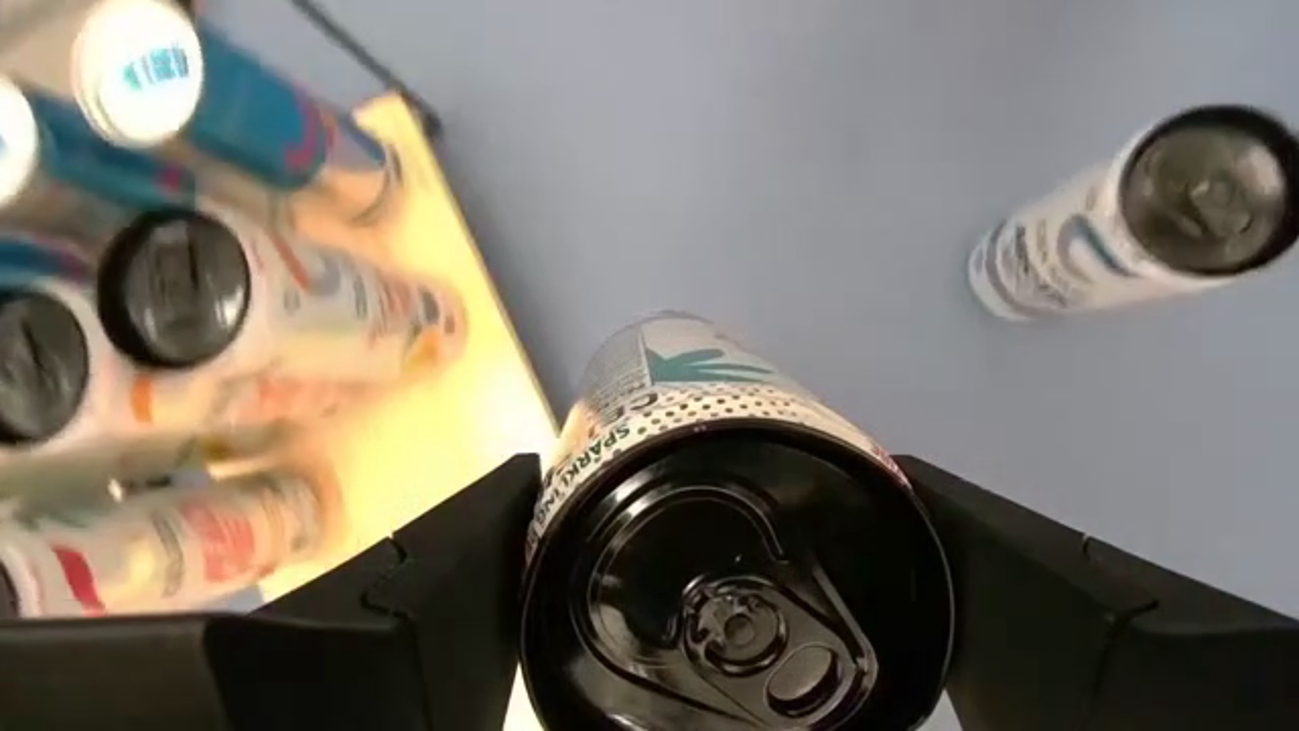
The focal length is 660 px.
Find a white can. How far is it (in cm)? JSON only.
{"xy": [268, 325], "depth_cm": 21.0}
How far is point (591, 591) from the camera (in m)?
0.081
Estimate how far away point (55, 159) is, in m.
0.238
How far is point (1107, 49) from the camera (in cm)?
36.1
